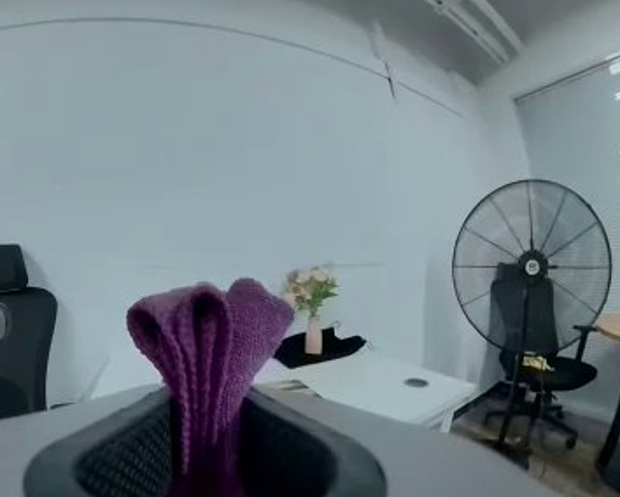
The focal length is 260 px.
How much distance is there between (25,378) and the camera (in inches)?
16.46

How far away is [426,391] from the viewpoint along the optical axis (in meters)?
0.64

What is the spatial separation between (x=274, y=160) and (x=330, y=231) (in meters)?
0.38

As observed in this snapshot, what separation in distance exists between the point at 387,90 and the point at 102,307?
6.001ft

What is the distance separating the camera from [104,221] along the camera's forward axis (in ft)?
2.25

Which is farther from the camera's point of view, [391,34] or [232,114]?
[391,34]

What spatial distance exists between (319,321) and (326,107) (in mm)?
975

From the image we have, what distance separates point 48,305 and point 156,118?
77.2cm

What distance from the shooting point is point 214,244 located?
89.5 centimetres

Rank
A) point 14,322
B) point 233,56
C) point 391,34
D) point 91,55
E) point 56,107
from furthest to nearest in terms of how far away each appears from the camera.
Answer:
point 391,34 → point 233,56 → point 91,55 → point 56,107 → point 14,322

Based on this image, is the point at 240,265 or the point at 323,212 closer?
the point at 240,265

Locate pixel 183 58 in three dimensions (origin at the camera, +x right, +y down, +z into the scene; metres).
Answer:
(-0.465, -0.806, 0.871)

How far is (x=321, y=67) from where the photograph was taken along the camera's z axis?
4.134 ft

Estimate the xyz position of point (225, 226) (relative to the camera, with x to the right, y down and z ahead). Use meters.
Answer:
(-0.302, -0.081, 0.920)

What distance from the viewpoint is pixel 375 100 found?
143.8 centimetres

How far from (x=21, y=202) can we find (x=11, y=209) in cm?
4.7

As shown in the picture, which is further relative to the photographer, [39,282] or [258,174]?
[258,174]

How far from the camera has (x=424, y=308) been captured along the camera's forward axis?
150.7cm

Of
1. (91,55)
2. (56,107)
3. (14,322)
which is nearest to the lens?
(14,322)

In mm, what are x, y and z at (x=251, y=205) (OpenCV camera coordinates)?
(-216, -164, 982)

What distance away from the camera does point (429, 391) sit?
643 millimetres

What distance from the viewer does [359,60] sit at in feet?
4.69

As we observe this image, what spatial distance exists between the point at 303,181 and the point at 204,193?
0.43 metres
